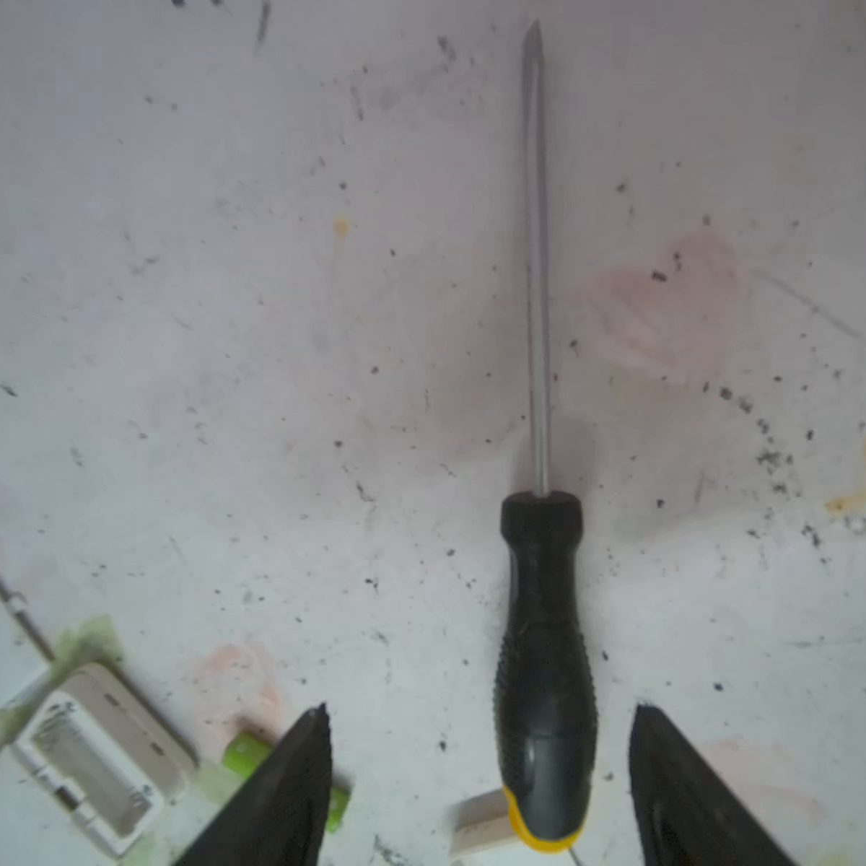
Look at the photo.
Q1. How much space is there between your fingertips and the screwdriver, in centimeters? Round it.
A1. 3 cm

